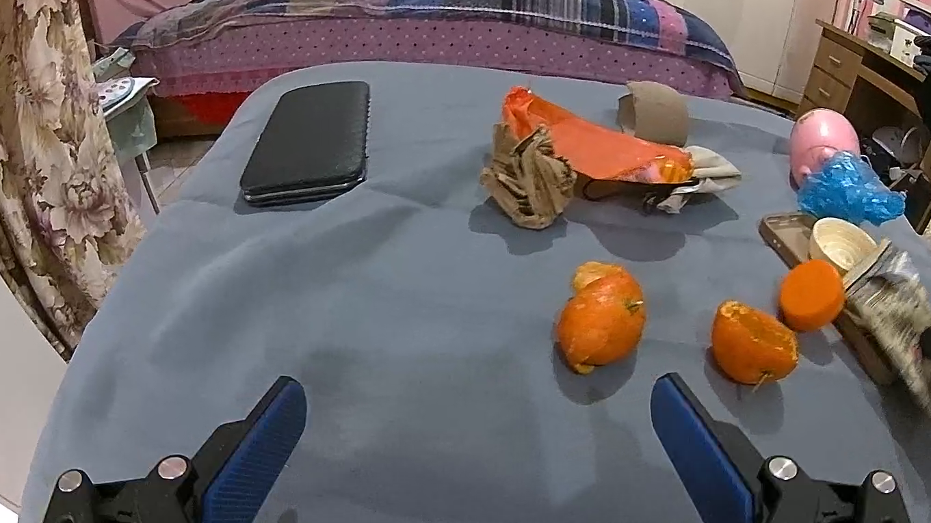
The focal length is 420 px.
Horizontal move in the image needed to bring the brown paper wad to the orange lid: right.
With the orange plastic bag at 585,142 as the reference, the black phone case at 309,142 lies to the left in the picture.
The way the brown paper wad must go, vertically in the frame, to land at the orange lid is down.
Distance to the camera of the cardboard tube, compared with the orange lid: farther.
Pushing the orange plastic bag at 585,142 to the orange lid moves it, in depth from the camera, closer
If the robot picked up the cardboard tube, it would carry it to the black phone case at 309,142 by moving it to the left in the frame.
toward the black phone case at 309,142, the camera-relative depth direction for the orange lid: farther
The orange lid is the target; the vertical direction the black phone case at 309,142 needs to travel in the image is down.
